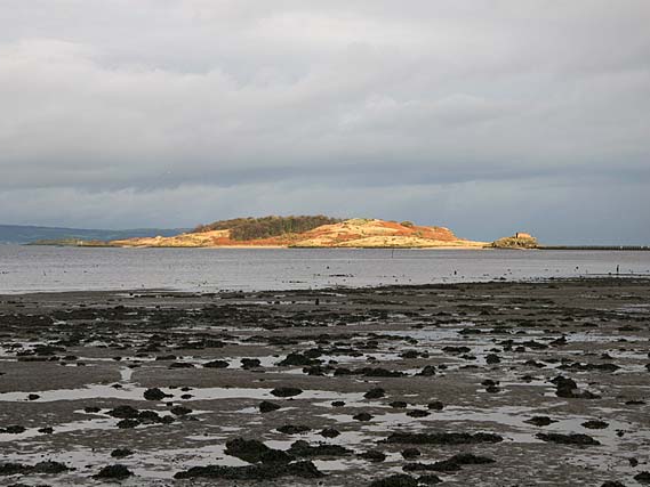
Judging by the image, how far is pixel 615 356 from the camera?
34.0 m

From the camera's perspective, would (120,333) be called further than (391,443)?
Yes

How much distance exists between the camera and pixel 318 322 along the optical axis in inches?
1998

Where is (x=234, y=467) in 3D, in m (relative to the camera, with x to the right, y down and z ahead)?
(-1.82, 4.52, 16.63)

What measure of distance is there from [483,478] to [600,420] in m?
6.71

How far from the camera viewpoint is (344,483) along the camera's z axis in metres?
15.6

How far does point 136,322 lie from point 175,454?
33431 millimetres

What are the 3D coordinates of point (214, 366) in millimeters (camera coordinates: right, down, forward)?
(-4169, 4645, 31036)

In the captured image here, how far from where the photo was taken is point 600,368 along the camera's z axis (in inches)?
1184

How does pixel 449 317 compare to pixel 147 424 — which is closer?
pixel 147 424

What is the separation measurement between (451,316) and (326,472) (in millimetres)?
39369

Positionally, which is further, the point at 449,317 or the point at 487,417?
the point at 449,317

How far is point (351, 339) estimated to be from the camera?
4115 cm

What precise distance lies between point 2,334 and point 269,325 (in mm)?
14368

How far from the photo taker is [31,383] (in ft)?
87.6

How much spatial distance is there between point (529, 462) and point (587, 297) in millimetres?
60034

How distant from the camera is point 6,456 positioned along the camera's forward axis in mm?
17329

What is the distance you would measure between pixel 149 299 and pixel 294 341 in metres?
34.5

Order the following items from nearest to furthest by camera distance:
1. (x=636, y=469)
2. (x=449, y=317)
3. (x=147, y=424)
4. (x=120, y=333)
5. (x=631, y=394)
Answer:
(x=636, y=469) < (x=147, y=424) < (x=631, y=394) < (x=120, y=333) < (x=449, y=317)

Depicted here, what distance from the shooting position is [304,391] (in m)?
25.5

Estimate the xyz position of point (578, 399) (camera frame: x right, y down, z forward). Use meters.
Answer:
(7.42, 4.58, 24.07)

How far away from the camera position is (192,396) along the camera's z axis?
81.5ft

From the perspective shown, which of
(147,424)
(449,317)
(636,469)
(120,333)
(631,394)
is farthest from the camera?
(449,317)
